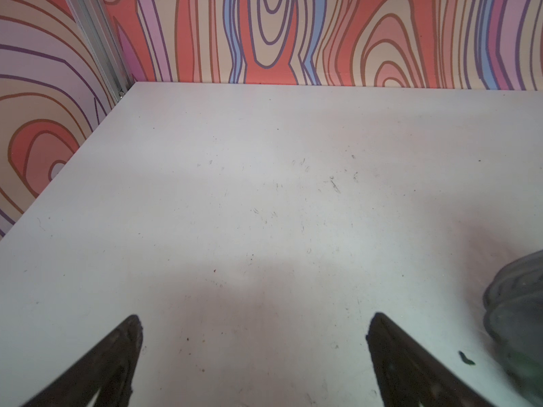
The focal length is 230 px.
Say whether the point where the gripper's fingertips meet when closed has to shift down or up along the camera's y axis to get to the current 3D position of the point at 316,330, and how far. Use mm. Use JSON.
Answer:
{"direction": "down", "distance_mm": 32}

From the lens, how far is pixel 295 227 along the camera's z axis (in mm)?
209

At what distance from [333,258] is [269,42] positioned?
340 mm

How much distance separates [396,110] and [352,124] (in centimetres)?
7.7

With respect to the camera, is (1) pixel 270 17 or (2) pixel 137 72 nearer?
(1) pixel 270 17

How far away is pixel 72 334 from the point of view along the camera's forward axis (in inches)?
5.86

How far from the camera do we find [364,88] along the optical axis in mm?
373

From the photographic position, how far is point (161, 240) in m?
0.20

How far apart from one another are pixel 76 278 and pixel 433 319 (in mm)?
269

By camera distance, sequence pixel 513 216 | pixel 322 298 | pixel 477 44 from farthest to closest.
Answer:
pixel 477 44
pixel 513 216
pixel 322 298

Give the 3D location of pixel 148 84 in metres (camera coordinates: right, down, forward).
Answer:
(-0.210, -0.190, 0.368)

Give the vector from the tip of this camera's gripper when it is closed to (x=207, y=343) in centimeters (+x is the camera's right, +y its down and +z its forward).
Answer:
(-3.5, 3.8, 5.7)

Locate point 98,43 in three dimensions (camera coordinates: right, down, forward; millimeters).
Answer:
(-281, -242, 343)

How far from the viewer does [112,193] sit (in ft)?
0.73

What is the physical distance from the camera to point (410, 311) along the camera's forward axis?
0.561ft

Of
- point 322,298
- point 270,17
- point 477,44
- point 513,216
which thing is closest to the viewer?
point 322,298

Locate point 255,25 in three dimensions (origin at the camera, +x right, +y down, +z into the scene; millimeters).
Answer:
(-26, -260, 351)

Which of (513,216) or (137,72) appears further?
(137,72)

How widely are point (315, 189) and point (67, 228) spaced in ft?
0.79

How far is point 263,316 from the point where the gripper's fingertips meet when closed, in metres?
0.07

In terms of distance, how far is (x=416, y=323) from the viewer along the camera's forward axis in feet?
0.55

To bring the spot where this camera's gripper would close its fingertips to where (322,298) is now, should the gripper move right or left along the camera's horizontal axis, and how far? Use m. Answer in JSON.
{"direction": "right", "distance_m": 0.045}

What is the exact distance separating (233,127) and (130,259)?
0.19 metres

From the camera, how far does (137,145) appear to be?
0.893 feet

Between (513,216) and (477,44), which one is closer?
(513,216)

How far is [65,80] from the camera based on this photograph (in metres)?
0.30

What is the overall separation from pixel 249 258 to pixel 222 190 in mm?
78
